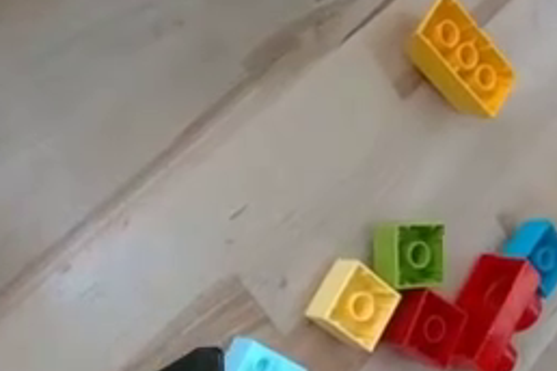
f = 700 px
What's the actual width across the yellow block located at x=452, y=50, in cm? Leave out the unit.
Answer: 3.8
